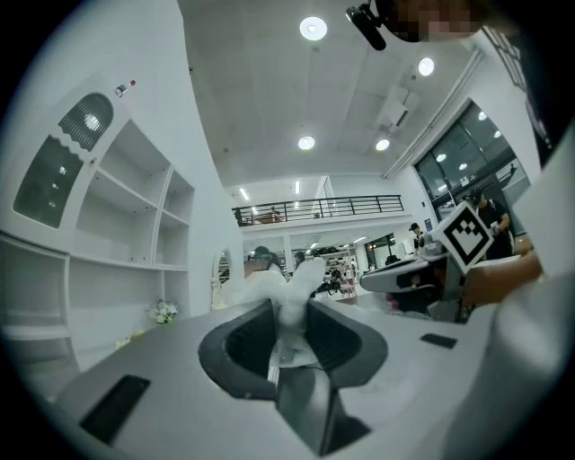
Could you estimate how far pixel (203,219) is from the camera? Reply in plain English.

Maybe 139 cm.

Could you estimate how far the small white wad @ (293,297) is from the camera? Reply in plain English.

Maybe 9 cm.

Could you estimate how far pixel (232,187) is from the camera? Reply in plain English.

Maybe 559 cm.

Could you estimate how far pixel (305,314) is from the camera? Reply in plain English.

Maybe 10 cm.

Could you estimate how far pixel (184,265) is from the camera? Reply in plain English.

Maybe 75 cm.

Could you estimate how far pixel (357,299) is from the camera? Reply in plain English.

Maybe 372 cm.

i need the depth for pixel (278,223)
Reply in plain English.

I'd estimate 460 cm.

